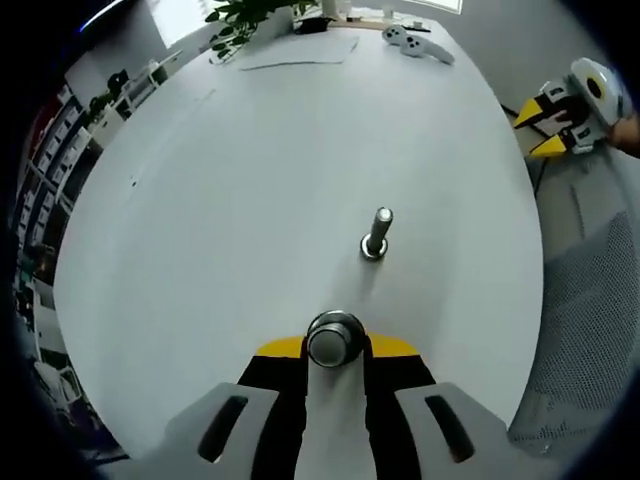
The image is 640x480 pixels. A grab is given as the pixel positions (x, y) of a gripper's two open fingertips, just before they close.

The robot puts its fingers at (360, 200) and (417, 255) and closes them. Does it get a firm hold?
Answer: Yes

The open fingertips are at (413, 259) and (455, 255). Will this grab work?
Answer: No

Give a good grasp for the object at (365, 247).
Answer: [[355, 227], [400, 243]]

